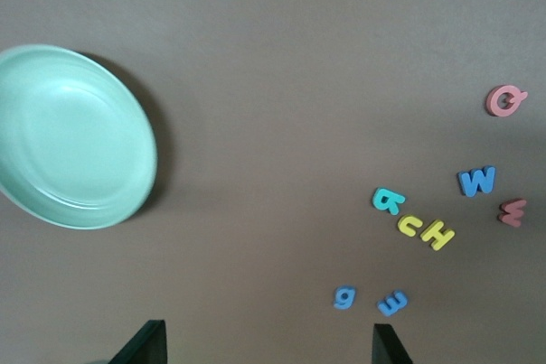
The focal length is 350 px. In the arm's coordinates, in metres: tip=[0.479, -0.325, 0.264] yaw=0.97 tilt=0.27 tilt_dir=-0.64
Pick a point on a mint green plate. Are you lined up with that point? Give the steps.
Mint green plate: at (79, 150)
Where the gripper would land: (284, 181)
Gap right in the picture ~ -0.236 m
Gap up in the picture ~ 0.043 m
Picture right, in the arm's axes = (cos(yaw), sin(yaw)) = (cos(0.97), sin(0.97)) = (0.565, 0.825)
Picture up, in the arm's axes = (-sin(yaw), cos(yaw)) = (-0.825, 0.565)
Move = gap right * picture right + gap up * picture up = -0.236 * (0.565, 0.825) + 0.043 * (-0.825, 0.565) = (-0.169, -0.170) m
Goal = tip + move = (0.479, -0.325) + (-0.169, -0.170) = (0.310, -0.495) m
Distance to move = sqrt((-0.169)**2 + (-0.170)**2) = 0.240 m
Lined up (within 0.02 m)? 0.240 >= 0.02, so no
